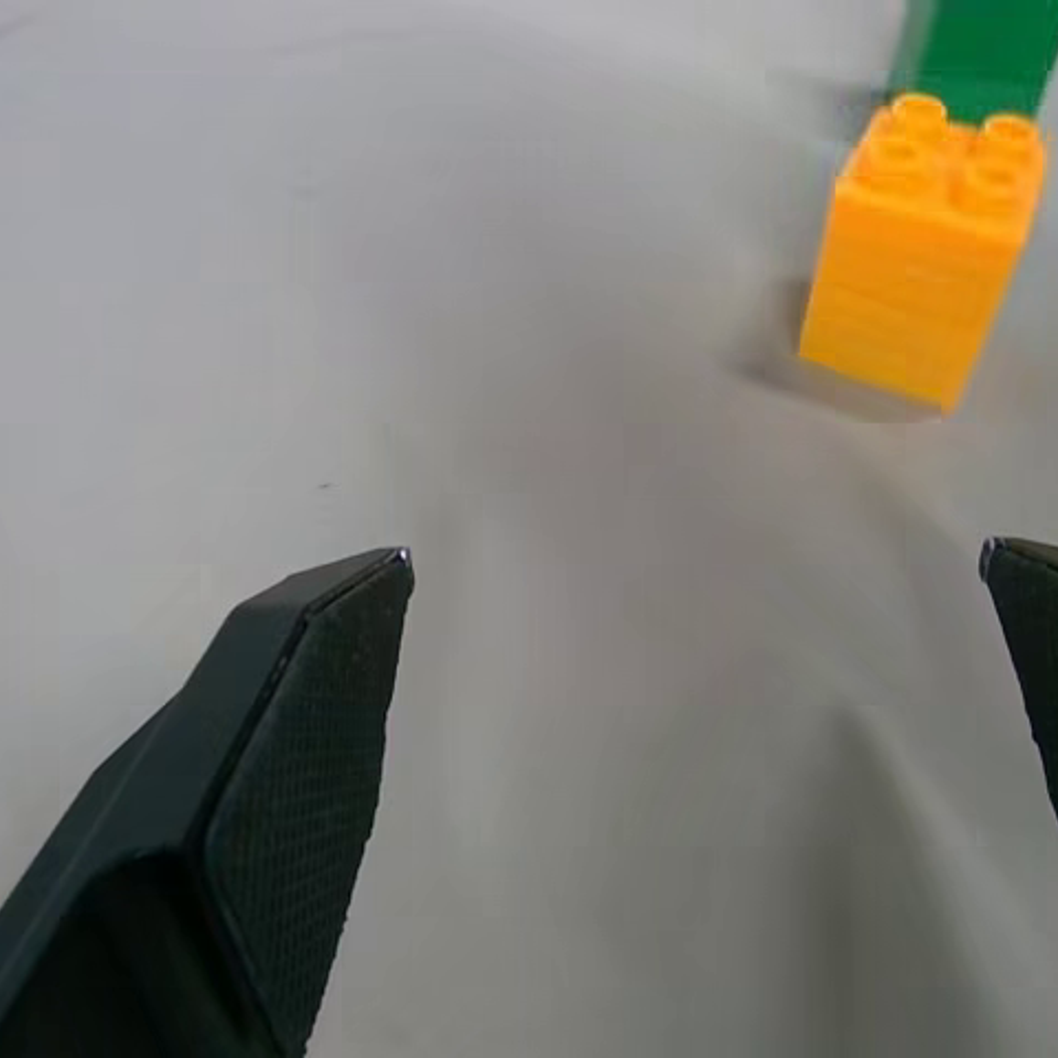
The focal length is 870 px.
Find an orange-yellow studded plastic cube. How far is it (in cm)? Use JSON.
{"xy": [935, 203], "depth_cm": 13.9}
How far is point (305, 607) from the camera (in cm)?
7.6
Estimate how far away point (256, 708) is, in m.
0.065
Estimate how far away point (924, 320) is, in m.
0.150
